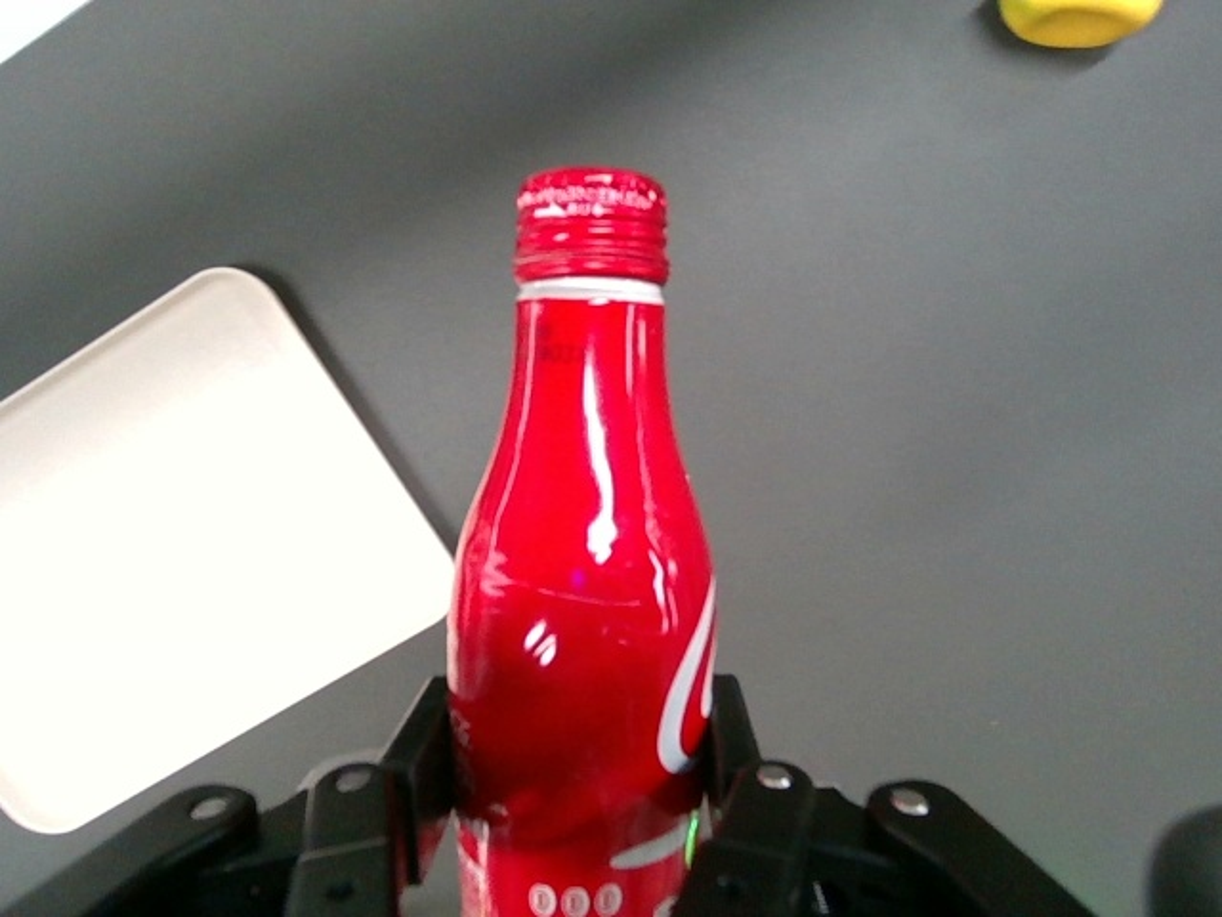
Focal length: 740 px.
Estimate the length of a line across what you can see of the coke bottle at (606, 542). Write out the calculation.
True span: about 4.3 cm
Edges: (461, 542), (705, 542)
Apparent span = 705 - 461 = 244 px
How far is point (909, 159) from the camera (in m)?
0.447
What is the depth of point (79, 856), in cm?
53.8
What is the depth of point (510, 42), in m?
0.432
